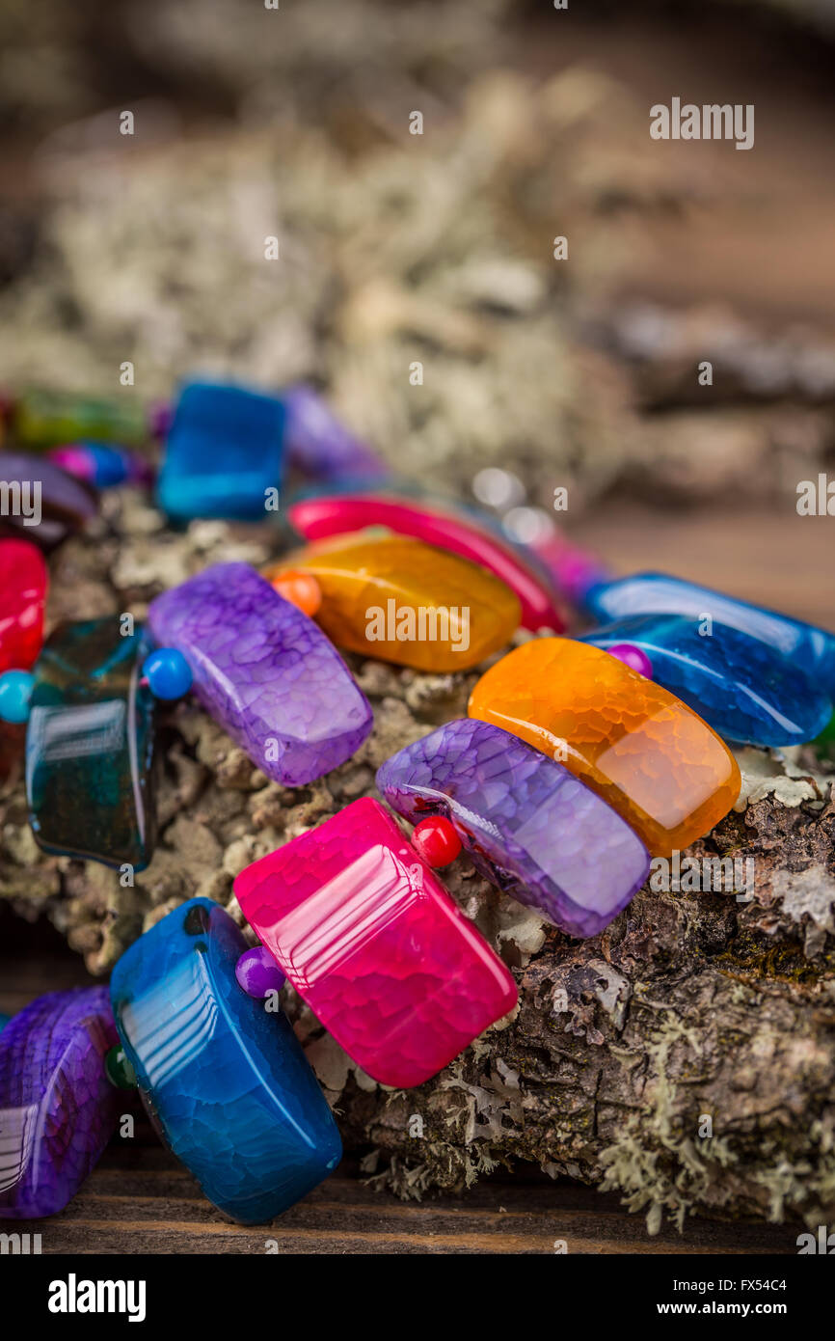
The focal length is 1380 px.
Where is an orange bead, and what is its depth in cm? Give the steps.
Location: (615, 738)
Opposite edges: (498, 663), (725, 813)
Size in the image = √((725 - 498)² + (813 - 663)²) = 272 px
True size ≈ 2.2 cm
Distance = focal length × true size / size in the image = 1380 × 2.2 / 272 = 11.2 cm
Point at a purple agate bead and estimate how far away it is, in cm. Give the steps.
Location: (522, 822)
Opposite edges: (406, 747), (629, 897)
Size in the image = √((629 - 406)² + (897 - 747)²) = 269 px
True size ≈ 2.0 cm
Distance = focal length × true size / size in the image = 1380 × 2.0 / 269 = 10.3 cm
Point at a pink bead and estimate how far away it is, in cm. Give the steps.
Location: (377, 944)
Opposite edges: (291, 842), (460, 1049)
Size in the image = √((460 - 291)² + (1049 - 842)²) = 267 px
True size ≈ 2.0 cm
Distance = focal length × true size / size in the image = 1380 × 2.0 / 267 = 10.3 cm
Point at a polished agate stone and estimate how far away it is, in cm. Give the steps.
Location: (220, 1068)
Opposite edges: (155, 925), (287, 1207)
Size in the image = √((287 - 155)² + (1207 - 925)²) = 311 px
True size ≈ 2.4 cm
Distance = focal length × true size / size in the image = 1380 × 2.4 / 311 = 10.6 cm
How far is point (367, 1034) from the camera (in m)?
0.103
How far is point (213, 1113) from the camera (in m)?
0.105
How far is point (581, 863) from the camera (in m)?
0.102
